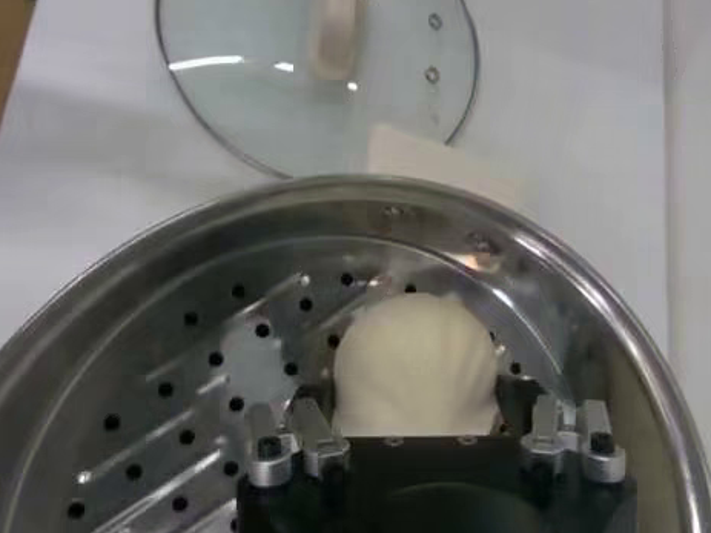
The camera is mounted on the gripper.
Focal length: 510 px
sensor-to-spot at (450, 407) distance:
8 in
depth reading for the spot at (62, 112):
16 in
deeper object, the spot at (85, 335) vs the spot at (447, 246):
the spot at (447, 246)
